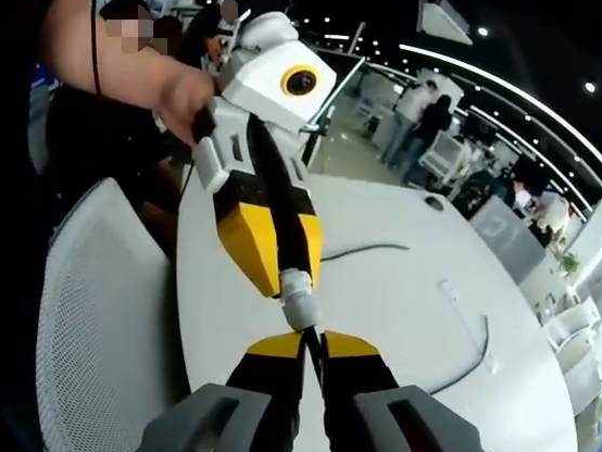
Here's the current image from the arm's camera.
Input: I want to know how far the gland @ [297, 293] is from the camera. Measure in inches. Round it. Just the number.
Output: 4
